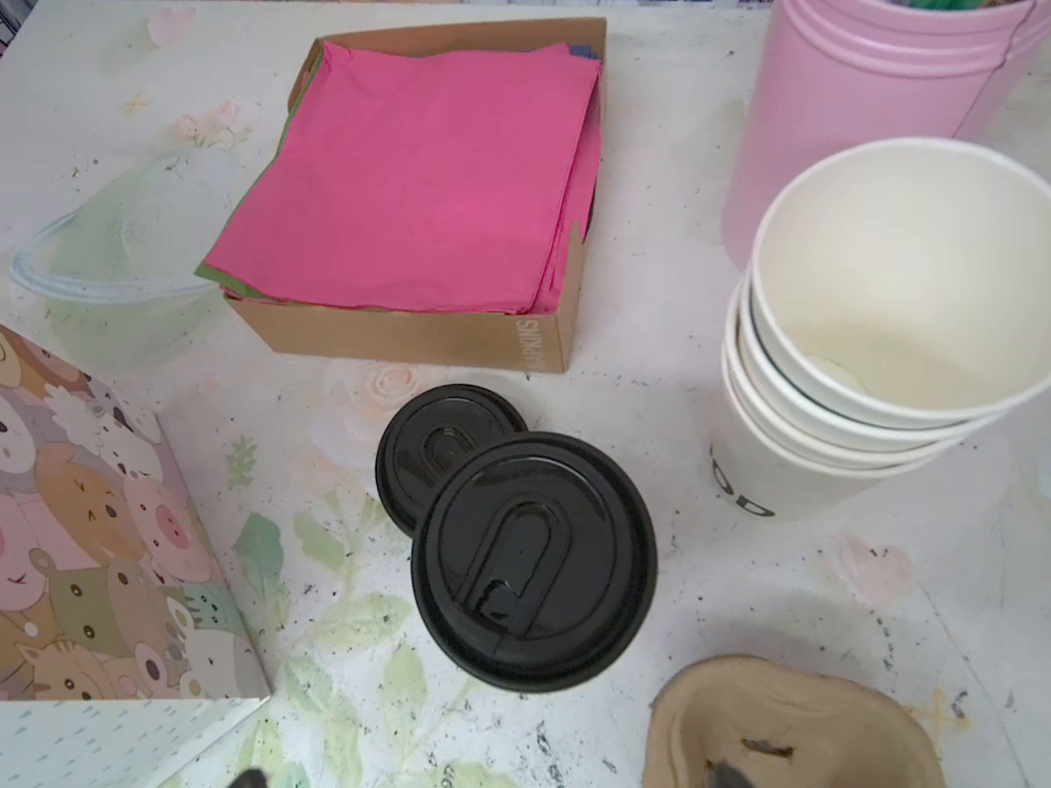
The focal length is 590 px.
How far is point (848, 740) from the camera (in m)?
0.24
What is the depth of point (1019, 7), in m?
0.20
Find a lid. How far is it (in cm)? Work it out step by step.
Location: (535, 537)
Edge pixels: (470, 671), (601, 453)
Apparent size = sqrt((601 - 470)**2 + (671 - 453)**2) = 254 px
Real size ~ 8.6 cm
Distance from the camera = focal length * real size / apparent size = 590 * 8.6 / 254 = 20.0 cm
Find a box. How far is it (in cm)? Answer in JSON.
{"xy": [477, 340], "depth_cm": 34.5}
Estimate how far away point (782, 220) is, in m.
0.18
